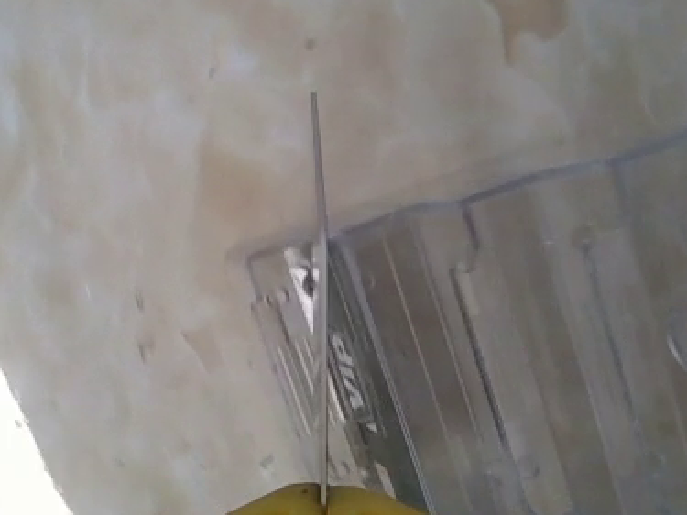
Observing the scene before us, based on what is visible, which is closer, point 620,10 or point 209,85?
point 209,85

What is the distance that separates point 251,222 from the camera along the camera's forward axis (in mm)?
228

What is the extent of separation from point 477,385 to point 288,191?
0.09m

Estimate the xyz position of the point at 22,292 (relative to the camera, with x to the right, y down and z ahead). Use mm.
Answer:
(-98, 11, 216)

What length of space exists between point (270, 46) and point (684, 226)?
0.513 ft

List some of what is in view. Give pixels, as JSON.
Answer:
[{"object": "clear box", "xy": [598, 336]}]

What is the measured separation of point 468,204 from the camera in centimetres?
24.1

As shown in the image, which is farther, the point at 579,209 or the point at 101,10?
the point at 579,209

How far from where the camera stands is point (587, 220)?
9.80 inches

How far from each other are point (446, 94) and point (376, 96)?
2.3 centimetres

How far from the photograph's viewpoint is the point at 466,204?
24.1cm

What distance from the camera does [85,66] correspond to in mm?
215

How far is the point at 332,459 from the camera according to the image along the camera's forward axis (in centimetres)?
24.1

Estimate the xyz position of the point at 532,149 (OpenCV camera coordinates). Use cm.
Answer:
(6.3, -3.6, 24.3)

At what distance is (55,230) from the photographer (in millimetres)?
217

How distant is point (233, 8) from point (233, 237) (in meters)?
0.07

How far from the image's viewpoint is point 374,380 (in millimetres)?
240

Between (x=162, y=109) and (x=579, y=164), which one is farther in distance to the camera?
(x=579, y=164)
